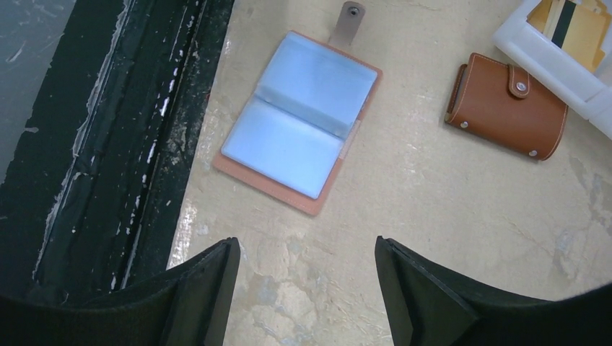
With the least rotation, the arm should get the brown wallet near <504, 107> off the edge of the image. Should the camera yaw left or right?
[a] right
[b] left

[b] left

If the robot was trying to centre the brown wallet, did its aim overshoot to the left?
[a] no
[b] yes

[b] yes

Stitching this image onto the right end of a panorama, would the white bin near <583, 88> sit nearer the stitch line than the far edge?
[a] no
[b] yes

[a] no

